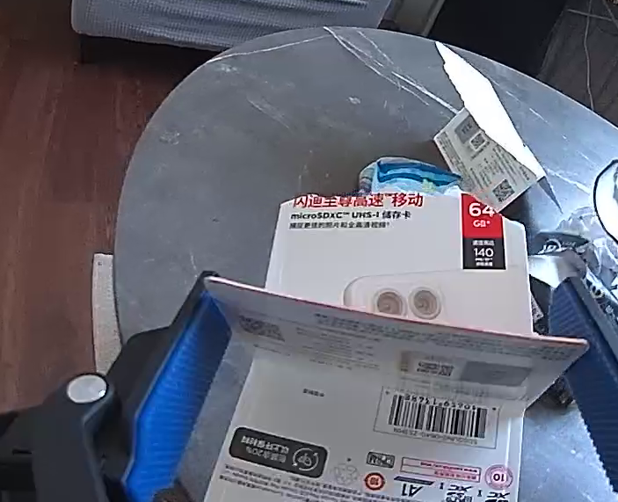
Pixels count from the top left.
**Question:** Determine whether the torn white card pack @ 395,352 or pixel 65,37 is closer to the camera. Use a full sentence.
**Answer:** Comparing the torn white card pack @ 395,352 with pixel 65,37, the nearer to the camera is the torn white card pack @ 395,352.

**Question:** I want to know how far pixel 498,338 is from the camera. Report lengths in cm. Tell me briefly.
**Answer:** The camera is separated from pixel 498,338 by 10 cm.

**Question:** Please tell me the depth of pixel 564,149 as seen from the camera. Report lengths in cm. Tell me briefly.
**Answer:** Pixel 564,149 sits 38 cm from the camera.

**Question:** Can you tell me whether pixel 424,383 or pixel 91,477 is closer to the camera? Use a full sentence.
**Answer:** Of pixel 424,383 and pixel 91,477, the one in front from the camera's view is pixel 91,477.

**Question:** Estimate the camera's range to pixel 563,62. Report lengths in cm. Tell me briefly.
**Answer:** The range from the camera to pixel 563,62 is 160 cm.

**Question:** I'd like to know the distance between the torn white card pack @ 395,352 and pixel 424,383. Report lengths in cm. Use a full sentence.
**Answer:** The vector from the torn white card pack @ 395,352 to pixel 424,383 has a length of 2 cm.

**Question:** If I'm looking through this camera, how far away is pixel 433,421 in cm? Tell me briefly.
**Answer:** The range from the camera to pixel 433,421 is 13 cm.

